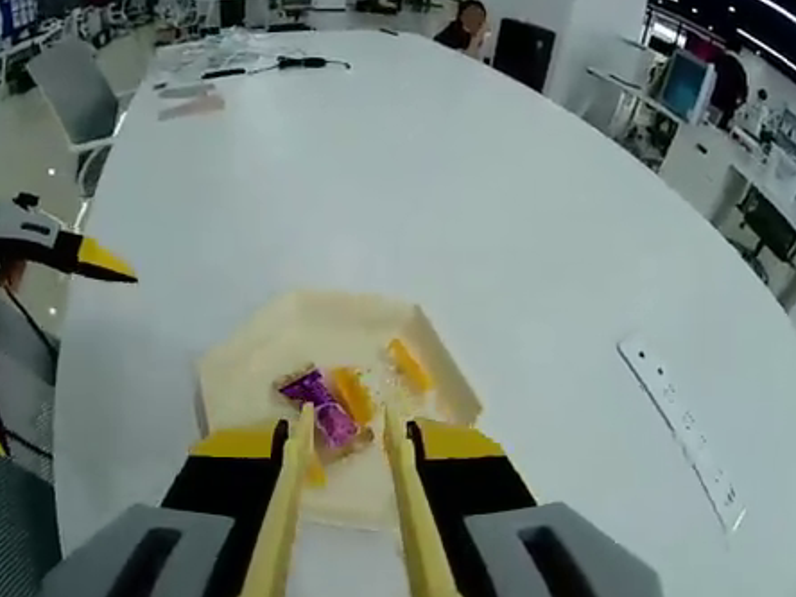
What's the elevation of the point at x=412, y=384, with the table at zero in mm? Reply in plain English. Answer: The point at x=412, y=384 is 19 mm above the table.
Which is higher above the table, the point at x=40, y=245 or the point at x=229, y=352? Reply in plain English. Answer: Of the point at x=40, y=245 and the point at x=229, y=352, the point at x=40, y=245 is higher.
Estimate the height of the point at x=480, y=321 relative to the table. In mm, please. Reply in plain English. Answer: Relative to the table, the height of the point at x=480, y=321 is 0 mm.
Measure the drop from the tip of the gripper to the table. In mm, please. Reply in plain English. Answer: To bring its tips level with the table, the hand must descend 166 mm.
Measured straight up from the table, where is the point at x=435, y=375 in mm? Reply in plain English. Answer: Measured up from the table, the point at x=435, y=375 is at 16 mm.
